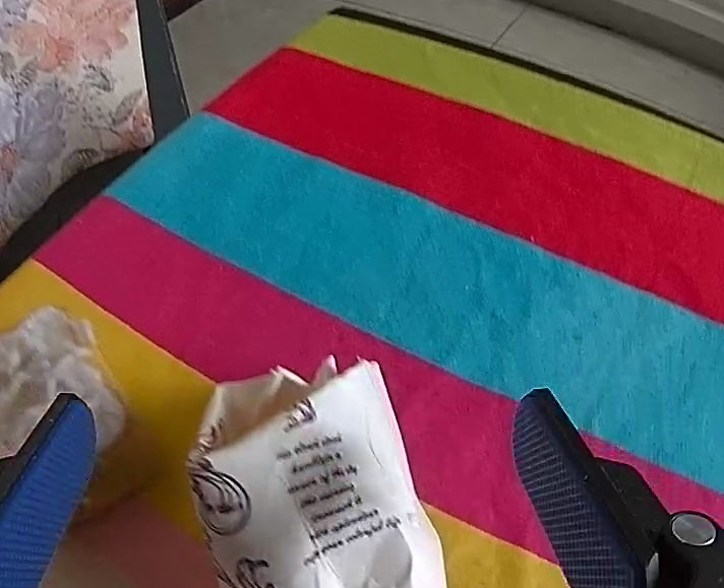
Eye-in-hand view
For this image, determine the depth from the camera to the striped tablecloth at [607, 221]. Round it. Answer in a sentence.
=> The distance between the lens and the striped tablecloth at [607, 221] is 24 centimeters.
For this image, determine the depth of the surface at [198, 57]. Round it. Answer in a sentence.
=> The distance between the lens and the surface at [198, 57] is 142 centimeters.
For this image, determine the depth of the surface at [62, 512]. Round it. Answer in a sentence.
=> The distance between the lens and the surface at [62, 512] is 10 centimeters.
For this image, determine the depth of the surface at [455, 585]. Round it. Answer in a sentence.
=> The distance between the lens and the surface at [455, 585] is 16 centimeters.
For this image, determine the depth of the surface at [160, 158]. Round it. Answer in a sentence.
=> The distance between the lens and the surface at [160, 158] is 27 centimeters.
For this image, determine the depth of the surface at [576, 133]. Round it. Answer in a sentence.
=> The distance between the lens and the surface at [576, 133] is 27 centimeters.
